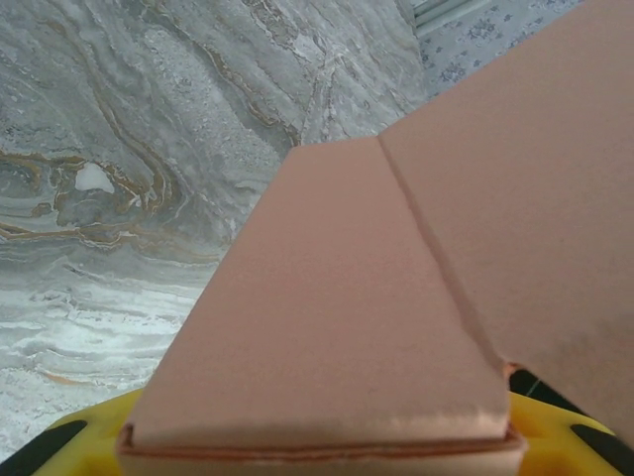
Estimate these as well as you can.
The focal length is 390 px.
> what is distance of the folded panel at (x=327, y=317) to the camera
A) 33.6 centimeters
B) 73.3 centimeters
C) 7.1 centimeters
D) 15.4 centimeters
C) 7.1 centimeters
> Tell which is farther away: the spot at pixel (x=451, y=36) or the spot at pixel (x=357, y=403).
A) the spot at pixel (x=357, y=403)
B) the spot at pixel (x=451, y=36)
B) the spot at pixel (x=451, y=36)
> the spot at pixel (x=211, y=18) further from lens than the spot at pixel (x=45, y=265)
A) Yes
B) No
A) Yes
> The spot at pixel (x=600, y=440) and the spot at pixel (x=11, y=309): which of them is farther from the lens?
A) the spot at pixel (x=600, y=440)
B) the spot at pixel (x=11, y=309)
B) the spot at pixel (x=11, y=309)
